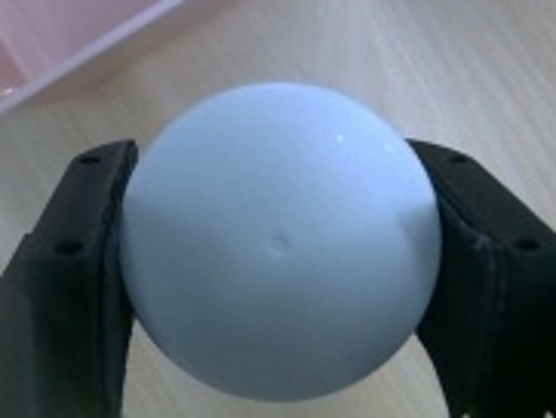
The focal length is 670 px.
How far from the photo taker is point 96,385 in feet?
0.250

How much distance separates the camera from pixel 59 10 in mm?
267

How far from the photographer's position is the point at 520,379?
80 mm

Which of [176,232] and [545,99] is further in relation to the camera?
[545,99]

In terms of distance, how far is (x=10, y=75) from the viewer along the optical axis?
26.9cm

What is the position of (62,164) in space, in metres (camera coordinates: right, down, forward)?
(-0.093, -0.019, 0.279)

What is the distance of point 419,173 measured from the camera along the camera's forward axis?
0.297ft

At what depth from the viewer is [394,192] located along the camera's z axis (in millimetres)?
88

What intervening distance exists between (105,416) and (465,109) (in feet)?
0.806

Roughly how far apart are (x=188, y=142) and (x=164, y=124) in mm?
198

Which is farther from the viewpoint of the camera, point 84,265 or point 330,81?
point 330,81

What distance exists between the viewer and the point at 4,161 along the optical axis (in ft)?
0.904

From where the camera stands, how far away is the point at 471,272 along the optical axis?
8.1cm

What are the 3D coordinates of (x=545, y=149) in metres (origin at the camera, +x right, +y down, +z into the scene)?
(0.114, -0.027, 0.299)

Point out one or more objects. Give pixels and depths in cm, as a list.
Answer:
- pale blue-white ball [281, 238]: 8.4 cm

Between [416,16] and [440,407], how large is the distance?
17.3 centimetres

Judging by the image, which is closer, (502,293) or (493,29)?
(502,293)
